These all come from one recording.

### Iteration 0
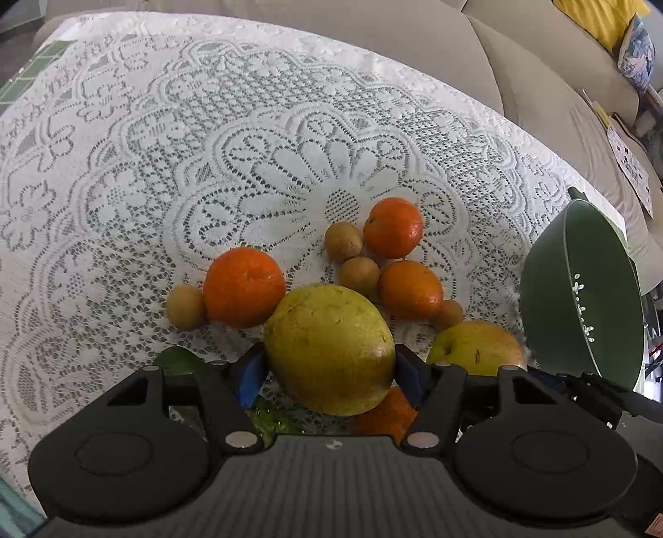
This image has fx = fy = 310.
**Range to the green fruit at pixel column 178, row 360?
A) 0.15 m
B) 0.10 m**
A) 0.15 m


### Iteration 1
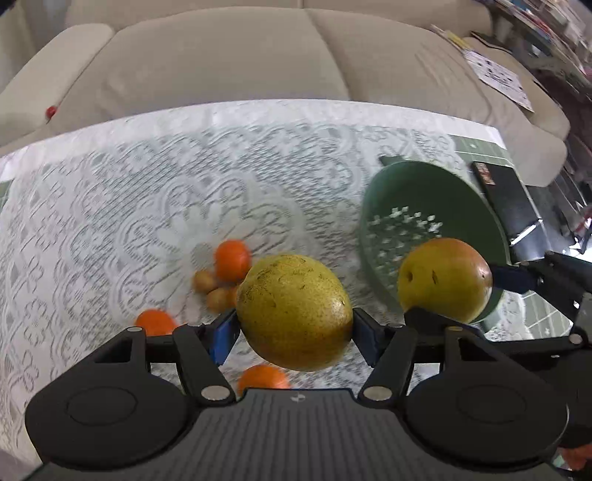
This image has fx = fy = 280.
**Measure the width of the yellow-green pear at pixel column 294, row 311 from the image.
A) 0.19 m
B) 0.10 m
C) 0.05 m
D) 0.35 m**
C) 0.05 m

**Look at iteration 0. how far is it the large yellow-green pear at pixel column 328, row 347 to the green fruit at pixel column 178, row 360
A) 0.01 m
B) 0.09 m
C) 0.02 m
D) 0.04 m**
B) 0.09 m

